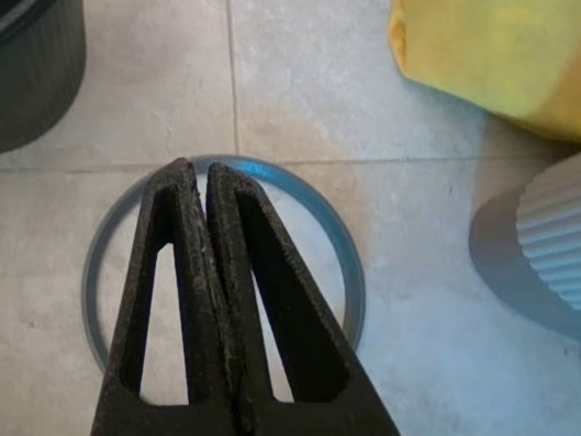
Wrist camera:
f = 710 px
Query: How far away from the viewer does pixel (38, 9) sit? Tell me briefly.
Result: I'd estimate 40.5 centimetres.
Query: Given 47 centimetres, is pixel (193, 48) nearer the camera than that? Return a boolean.
Result: False
Query: Along the viewing direction, how far away is pixel (413, 29)? Tell me briefly.
Result: Maybe 67.1 centimetres.
Query: For this image, determine the depth of pixel (372, 109). Tell me briefly.
Result: Its depth is about 70.2 centimetres.
